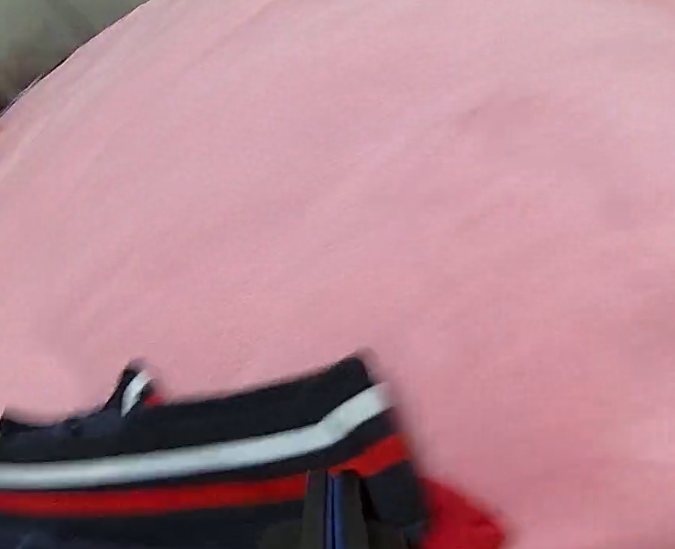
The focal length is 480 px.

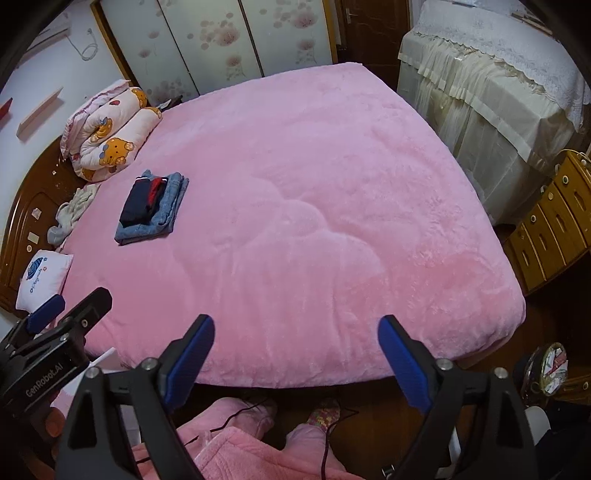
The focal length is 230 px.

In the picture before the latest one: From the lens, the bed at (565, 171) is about 0.16 m away.
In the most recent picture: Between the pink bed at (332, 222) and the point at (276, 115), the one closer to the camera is the pink bed at (332, 222).
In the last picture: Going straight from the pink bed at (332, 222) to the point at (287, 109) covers 0.69 m.
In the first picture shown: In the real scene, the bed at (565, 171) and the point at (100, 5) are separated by 2.12 m, point to point.
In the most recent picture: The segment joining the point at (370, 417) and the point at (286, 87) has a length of 1.69 m.
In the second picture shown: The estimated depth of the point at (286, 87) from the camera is 1.03 m.
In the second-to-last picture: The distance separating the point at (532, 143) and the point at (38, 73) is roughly 2.37 m.
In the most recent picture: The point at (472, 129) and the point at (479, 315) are 1.07 m apart.
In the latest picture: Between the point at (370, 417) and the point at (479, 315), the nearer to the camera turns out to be the point at (479, 315).
